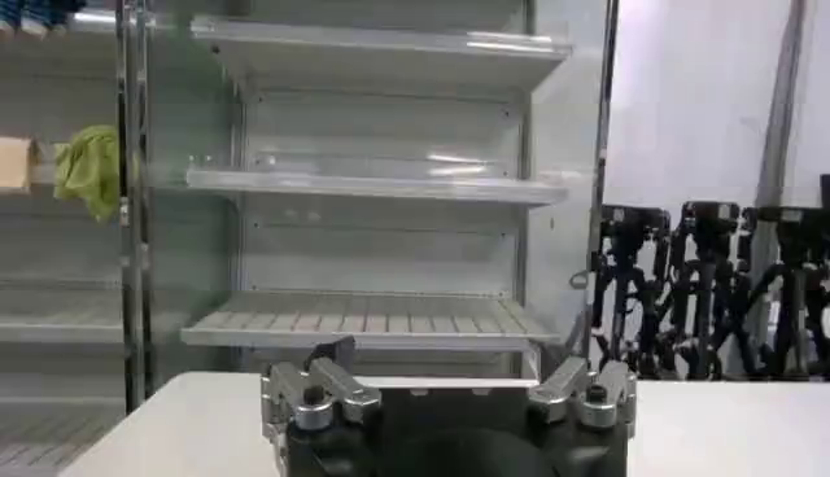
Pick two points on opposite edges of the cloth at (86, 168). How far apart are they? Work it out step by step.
True size ≈ 17.0 cm
Endpoints: (86, 128), (86, 204)
Apparent size = 204 - 128 = 76 px
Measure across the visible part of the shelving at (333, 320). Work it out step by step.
True size ≈ 87.3 cm
Endpoints: (204, 318), (540, 325)
Apparent size = √((540 - 204)² + (325 - 318)²) = 336 px
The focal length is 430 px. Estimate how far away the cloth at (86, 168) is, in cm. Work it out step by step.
Distance = focal length × true size / apparent size = 430 × 17.0 / 76 = 96.2 cm
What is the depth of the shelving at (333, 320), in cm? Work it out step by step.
Distance = focal length × true size / apparent size = 430 × 87.3 / 336 = 111.7 cm
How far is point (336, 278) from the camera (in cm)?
137.3
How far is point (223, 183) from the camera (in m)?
0.975
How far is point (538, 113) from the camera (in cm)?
125.2
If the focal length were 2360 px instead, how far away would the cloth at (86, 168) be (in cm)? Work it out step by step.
Distance = focal length × true size / apparent size = 2360 × 17.0 / 76 = 527.9 cm
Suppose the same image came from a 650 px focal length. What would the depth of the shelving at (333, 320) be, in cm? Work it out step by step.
Distance = focal length × true size / apparent size = 650 × 87.3 / 336 = 168.9 cm
